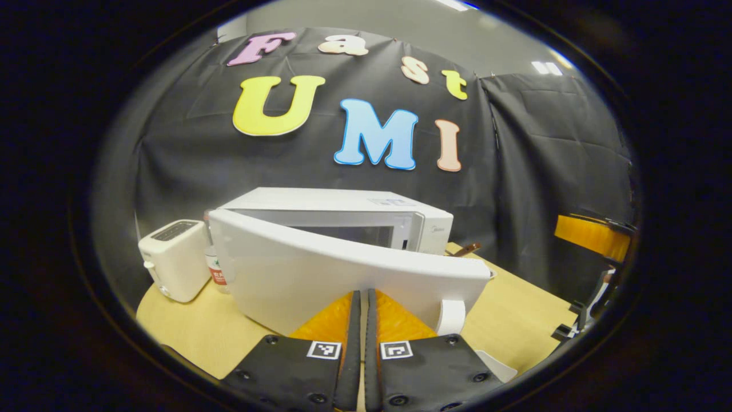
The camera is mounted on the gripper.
Estimate the camera's range to pixel (341, 244). Use millimetres.

149 mm

Need the farther of pixel (500, 203) and pixel (384, 292) from the camera.

pixel (500, 203)

Estimate the distance from the camera to pixel (279, 121). Use millimetres.

539 mm

closer one? pixel (324, 314) / pixel (476, 137)

pixel (324, 314)

Distance of pixel (445, 167) from the lens? Use millimetres.

858 mm

